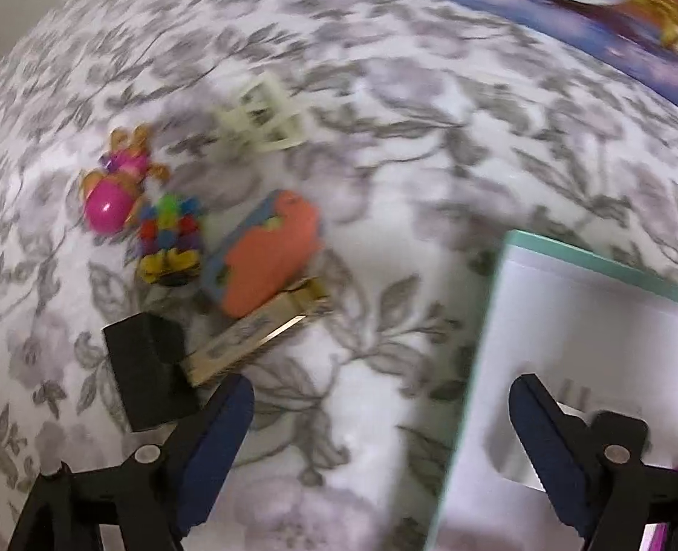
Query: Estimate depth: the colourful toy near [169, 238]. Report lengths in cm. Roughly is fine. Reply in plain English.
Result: Seen from the camera, the colourful toy near [169, 238] lies at a depth of 17 cm.
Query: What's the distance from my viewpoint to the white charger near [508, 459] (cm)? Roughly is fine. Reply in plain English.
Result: The distance from the camera to the white charger near [508, 459] is 16 cm.
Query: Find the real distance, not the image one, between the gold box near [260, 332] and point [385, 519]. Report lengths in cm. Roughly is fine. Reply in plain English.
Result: Going straight from the gold box near [260, 332] to point [385, 519] covers 11 cm.
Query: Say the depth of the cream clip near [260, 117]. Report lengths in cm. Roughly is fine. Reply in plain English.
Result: Relative to the camera, the cream clip near [260, 117] sits at a depth of 21 cm.
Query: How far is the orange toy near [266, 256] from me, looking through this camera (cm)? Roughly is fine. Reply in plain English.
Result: The picture puts the orange toy near [266, 256] at a depth of 18 cm.
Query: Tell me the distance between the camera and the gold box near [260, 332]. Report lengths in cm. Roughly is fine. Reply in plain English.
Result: Seen from the camera, the gold box near [260, 332] lies at a depth of 17 cm.
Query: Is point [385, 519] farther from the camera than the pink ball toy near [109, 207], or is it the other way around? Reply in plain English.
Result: From the camera's viewpoint, the farther of point [385, 519] and the pink ball toy near [109, 207] is the pink ball toy near [109, 207].
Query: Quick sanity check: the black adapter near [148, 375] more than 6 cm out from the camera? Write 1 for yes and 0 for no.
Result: 1
